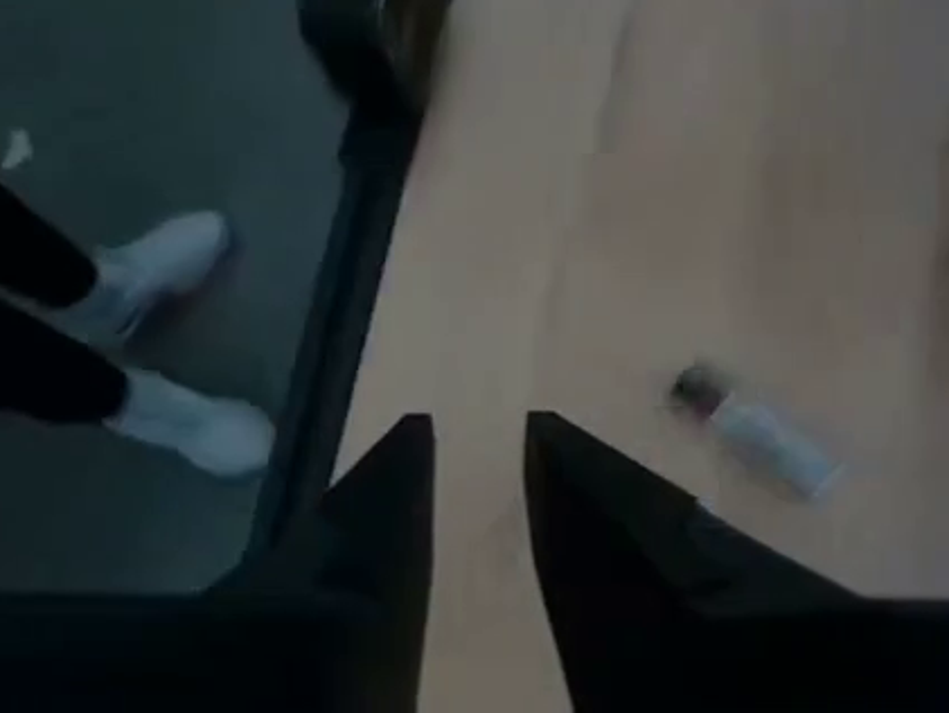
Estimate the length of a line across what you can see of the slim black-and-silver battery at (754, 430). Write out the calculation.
Actual size ≈ 1.5 cm
Edge pixels: (737, 455), (770, 409)
Apparent size = √((770 − 737)² + (455 − 409)²) = 57 px
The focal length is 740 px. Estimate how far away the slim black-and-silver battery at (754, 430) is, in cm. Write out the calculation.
Depth = focal length × actual size / apparent size = 740 × 1.5 / 57 = 19.5 cm
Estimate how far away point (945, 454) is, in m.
0.179
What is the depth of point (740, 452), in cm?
19.0
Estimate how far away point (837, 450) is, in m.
0.185
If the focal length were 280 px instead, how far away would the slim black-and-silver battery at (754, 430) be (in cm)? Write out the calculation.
Depth = focal length × actual size / apparent size = 280 × 1.5 / 57 = 7.4 cm
